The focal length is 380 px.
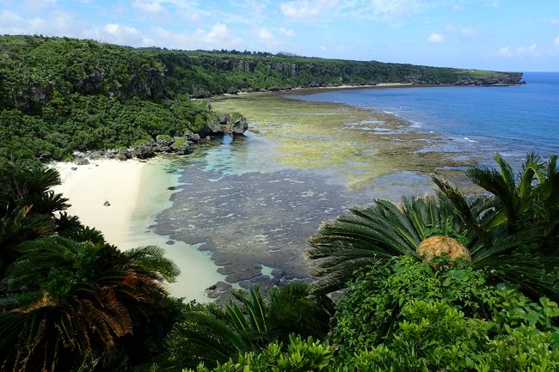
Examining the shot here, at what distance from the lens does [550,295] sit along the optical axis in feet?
23.0

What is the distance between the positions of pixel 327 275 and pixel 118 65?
59.7 metres

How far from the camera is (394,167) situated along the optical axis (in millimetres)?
39312

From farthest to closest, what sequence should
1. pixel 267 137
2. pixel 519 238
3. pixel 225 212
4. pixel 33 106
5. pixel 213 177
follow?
pixel 267 137
pixel 33 106
pixel 213 177
pixel 225 212
pixel 519 238

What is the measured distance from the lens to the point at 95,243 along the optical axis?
37.1ft

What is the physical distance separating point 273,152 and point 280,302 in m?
38.5

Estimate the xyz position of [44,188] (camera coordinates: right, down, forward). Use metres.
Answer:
(-9.79, 0.11, 15.85)

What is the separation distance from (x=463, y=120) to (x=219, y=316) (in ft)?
257

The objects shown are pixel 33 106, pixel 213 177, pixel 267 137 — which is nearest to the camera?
pixel 213 177

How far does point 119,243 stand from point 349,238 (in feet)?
53.4

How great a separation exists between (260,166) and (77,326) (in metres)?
33.0

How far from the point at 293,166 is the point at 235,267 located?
70.0 feet

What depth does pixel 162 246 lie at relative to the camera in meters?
22.2

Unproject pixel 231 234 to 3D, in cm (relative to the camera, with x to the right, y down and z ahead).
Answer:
(-302, 305, 2409)

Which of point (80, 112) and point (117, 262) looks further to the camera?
point (80, 112)

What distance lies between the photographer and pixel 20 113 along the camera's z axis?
41375mm

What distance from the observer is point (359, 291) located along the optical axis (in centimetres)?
688

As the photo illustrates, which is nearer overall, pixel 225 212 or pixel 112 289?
pixel 112 289

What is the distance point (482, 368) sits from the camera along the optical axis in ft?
12.4

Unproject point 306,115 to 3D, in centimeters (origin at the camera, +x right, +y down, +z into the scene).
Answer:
(567, -1476, 7969)

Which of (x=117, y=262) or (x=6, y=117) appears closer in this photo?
(x=117, y=262)

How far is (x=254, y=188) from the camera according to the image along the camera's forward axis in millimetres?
33125

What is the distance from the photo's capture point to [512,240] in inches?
332
